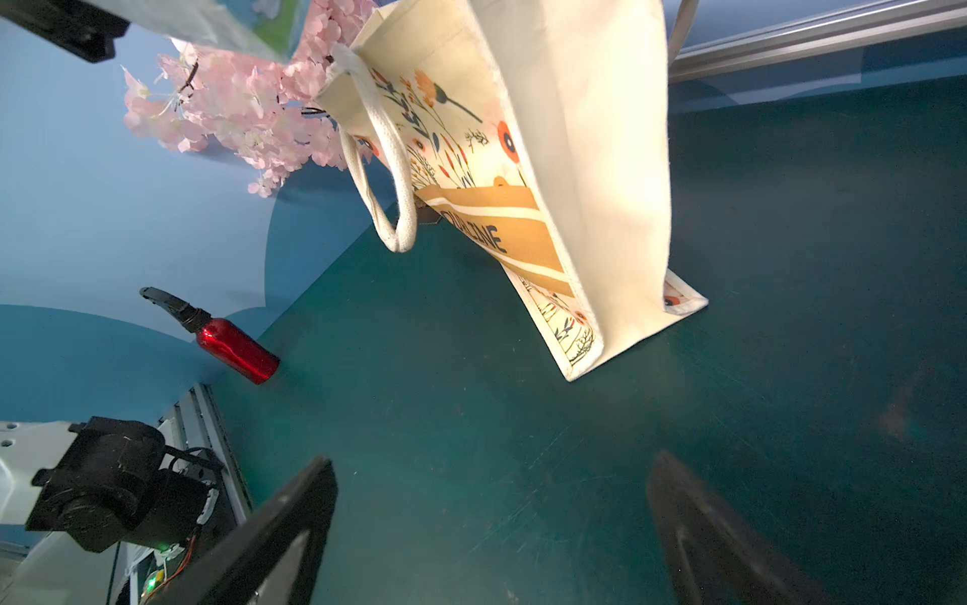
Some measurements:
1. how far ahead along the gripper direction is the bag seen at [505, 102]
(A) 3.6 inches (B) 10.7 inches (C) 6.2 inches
(C)
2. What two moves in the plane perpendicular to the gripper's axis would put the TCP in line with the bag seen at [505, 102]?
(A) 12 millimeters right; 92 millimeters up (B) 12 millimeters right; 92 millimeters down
(A)
